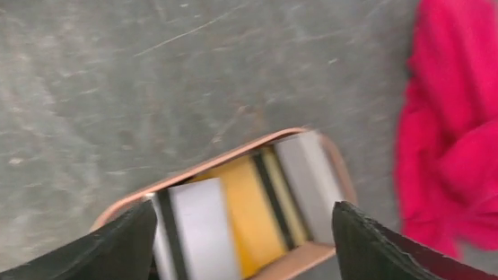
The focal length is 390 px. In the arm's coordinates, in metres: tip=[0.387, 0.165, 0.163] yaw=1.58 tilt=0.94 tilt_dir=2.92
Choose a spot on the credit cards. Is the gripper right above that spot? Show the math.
Credit cards: pixel (205, 236)
Where the gripper would land: (188, 190)
Gap right in the image ≈ 0.013 m
Gap up in the image ≈ -0.034 m
Image right, in the arm's axes = (cos(yaw), sin(yaw)) = (cos(1.58), sin(1.58)) = (-0.009, 1.000)
Image up, in the arm's axes = (-sin(yaw), cos(yaw)) = (-1.000, -0.009)
Move = gap right × image right + gap up × image up = 0.013 × (-0.009, 1.000) + (-0.034) × (-1.000, -0.009) = (0.034, 0.013) m
Target = tip + move = (0.387, 0.165) + (0.034, 0.013) = (0.421, 0.178) m
Distance to move = √(0.034² + 0.013²) = 0.036 m
Lined up (within 0.02 m)? 0.036 ≥ 0.02, so no
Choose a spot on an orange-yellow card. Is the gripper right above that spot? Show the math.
Orange-yellow card: pixel (249, 213)
Where the gripper would land: (188, 190)
Gap right in the image ≈ 0.048 m
Gap up in the image ≈ -0.018 m
Image right, in the arm's axes = (cos(yaw), sin(yaw)) = (cos(1.58), sin(1.58)) = (-0.009, 1.000)
Image up, in the arm's axes = (-sin(yaw), cos(yaw)) = (-1.000, -0.009)
Move = gap right × image right + gap up × image up = 0.048 × (-0.009, 1.000) + (-0.018) × (-1.000, -0.009) = (0.018, 0.048) m
Target = tip + move = (0.387, 0.165) + (0.018, 0.048) = (0.405, 0.213) m
Distance to move = √(0.018² + 0.048²) = 0.051 m
Lined up (within 0.02 m)? 0.051 ≥ 0.02, so no
